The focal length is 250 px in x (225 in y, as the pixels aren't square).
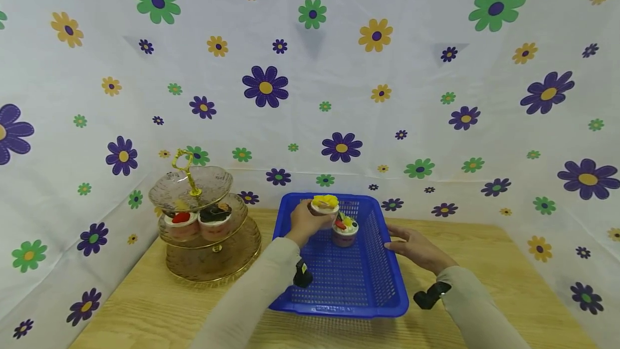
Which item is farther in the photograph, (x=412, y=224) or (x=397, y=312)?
(x=412, y=224)

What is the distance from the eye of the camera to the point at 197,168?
1.787 ft

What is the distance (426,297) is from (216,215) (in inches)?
17.16

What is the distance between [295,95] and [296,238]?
328mm

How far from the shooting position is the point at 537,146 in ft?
1.900

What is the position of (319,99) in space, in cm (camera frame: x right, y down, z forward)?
(1.9, -18.0, 53.0)

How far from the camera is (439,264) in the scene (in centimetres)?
45.5

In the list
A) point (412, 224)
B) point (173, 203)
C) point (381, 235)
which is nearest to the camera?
point (173, 203)

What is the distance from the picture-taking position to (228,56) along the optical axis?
0.487m

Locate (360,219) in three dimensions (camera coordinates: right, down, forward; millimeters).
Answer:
(142, 140, 696)

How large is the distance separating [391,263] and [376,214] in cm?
15.1

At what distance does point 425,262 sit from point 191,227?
19.17 inches

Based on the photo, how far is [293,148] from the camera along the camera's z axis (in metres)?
0.618

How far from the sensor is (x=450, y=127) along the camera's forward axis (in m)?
0.554

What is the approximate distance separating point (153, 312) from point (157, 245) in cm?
19.6

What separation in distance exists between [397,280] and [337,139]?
0.359 meters

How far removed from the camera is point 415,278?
0.597m

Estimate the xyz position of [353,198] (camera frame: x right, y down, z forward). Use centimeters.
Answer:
(12.5, 7.6, 70.2)

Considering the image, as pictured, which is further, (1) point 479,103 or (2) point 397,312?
(1) point 479,103

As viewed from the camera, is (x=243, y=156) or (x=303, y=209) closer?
(x=303, y=209)

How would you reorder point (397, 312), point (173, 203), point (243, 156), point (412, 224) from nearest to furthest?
point (397, 312) → point (173, 203) → point (243, 156) → point (412, 224)

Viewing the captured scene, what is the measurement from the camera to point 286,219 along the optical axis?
0.614 m

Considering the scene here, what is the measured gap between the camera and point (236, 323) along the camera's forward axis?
31.6 centimetres
